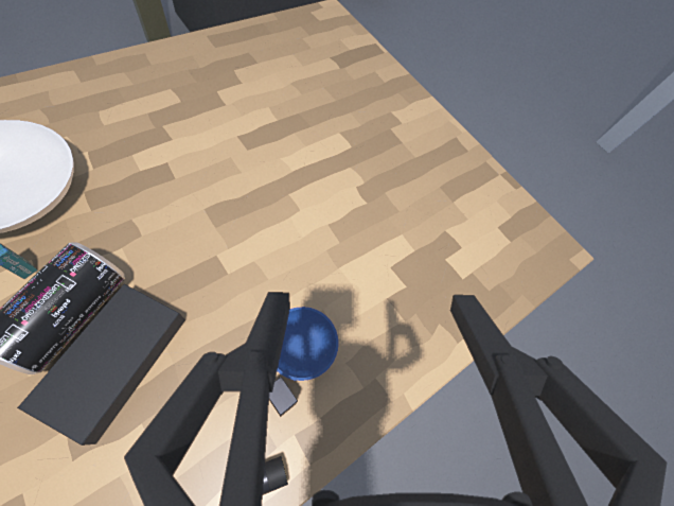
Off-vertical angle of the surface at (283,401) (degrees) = 90
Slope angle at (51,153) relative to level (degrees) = 41
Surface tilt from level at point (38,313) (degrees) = 24
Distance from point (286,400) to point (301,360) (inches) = 3
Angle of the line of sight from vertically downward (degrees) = 27
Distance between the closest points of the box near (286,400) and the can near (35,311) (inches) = 8
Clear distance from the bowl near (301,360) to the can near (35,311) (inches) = 7
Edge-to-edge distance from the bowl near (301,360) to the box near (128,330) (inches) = 4
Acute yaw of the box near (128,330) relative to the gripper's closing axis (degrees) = 65
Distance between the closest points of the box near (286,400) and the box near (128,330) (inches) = 5
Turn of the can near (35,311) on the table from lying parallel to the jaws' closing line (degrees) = 64
